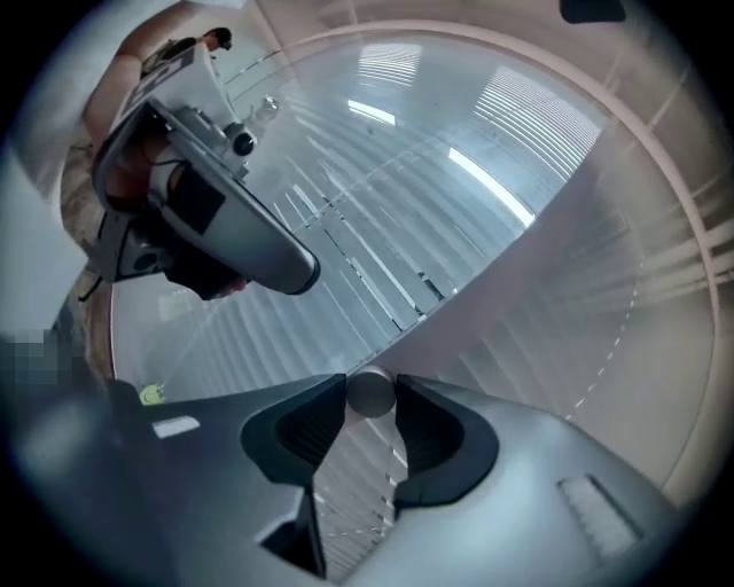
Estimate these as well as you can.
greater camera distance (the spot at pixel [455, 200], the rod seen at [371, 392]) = the spot at pixel [455, 200]
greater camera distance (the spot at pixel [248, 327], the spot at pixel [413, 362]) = the spot at pixel [248, 327]
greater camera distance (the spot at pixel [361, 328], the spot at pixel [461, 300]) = the spot at pixel [361, 328]
